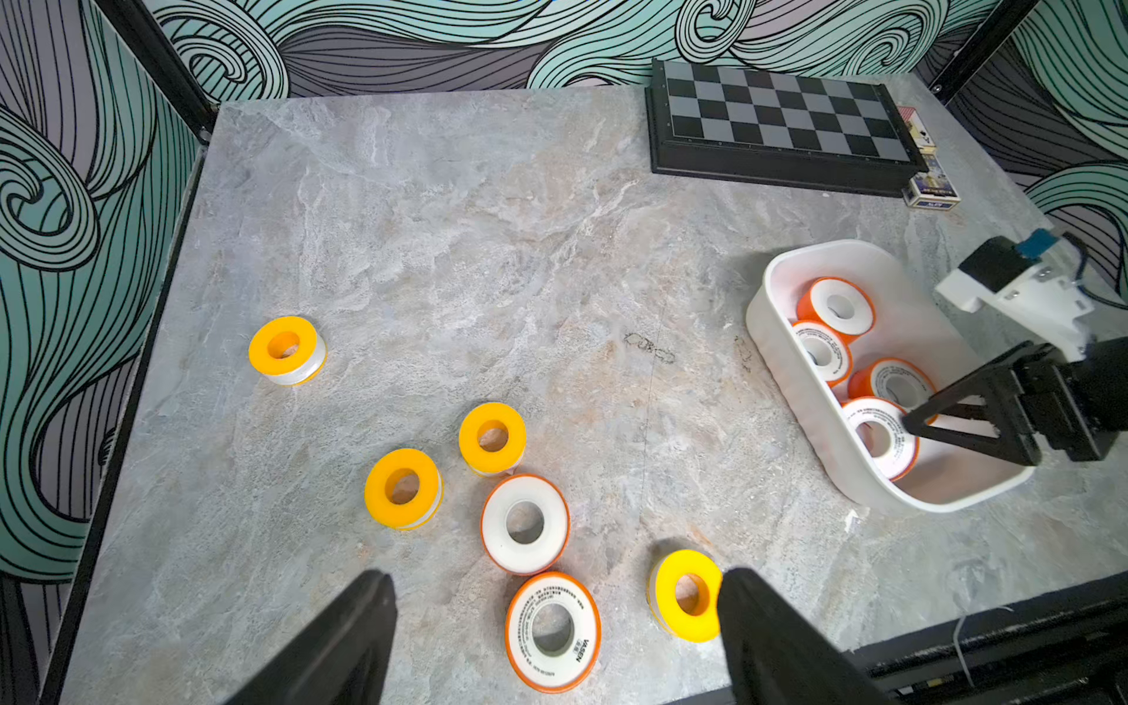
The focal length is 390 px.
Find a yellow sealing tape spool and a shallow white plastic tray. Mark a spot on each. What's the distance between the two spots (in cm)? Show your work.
Yellow sealing tape spool: at (405, 461), depth ≈ 33.7 cm
Shallow white plastic tray: at (953, 478), depth ≈ 35.1 cm
Gap across the image ≈ 48.4 cm
Depth gap = 35.1 − 33.7 = 1.4 cm
Distance = √(gap across the image² + depth gap²) = √(48.4² + 1.4²) = 48.4 cm
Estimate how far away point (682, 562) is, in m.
0.315
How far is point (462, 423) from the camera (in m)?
0.377
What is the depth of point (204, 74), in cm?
52.6
